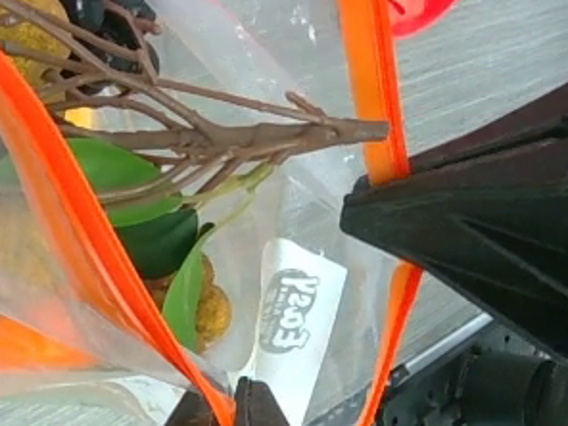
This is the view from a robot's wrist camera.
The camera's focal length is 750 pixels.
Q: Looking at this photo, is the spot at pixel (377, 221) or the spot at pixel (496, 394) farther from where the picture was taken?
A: spot at pixel (496, 394)
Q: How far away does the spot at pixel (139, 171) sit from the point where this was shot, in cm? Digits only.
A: 18.7
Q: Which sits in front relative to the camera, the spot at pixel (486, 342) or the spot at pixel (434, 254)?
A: spot at pixel (434, 254)
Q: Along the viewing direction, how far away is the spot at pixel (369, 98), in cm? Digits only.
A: 19.9
